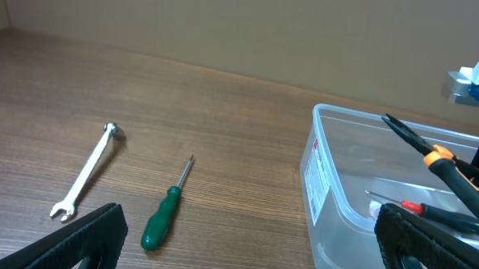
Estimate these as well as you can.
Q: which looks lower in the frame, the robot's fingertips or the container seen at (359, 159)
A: the robot's fingertips
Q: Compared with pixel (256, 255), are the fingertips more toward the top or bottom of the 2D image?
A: top
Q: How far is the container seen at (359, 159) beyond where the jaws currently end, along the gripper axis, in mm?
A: 245mm
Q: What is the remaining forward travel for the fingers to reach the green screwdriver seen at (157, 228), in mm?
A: 105mm
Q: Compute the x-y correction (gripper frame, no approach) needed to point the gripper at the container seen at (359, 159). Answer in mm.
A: right 151mm, down 141mm
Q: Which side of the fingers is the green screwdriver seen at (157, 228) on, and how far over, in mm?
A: left 88mm
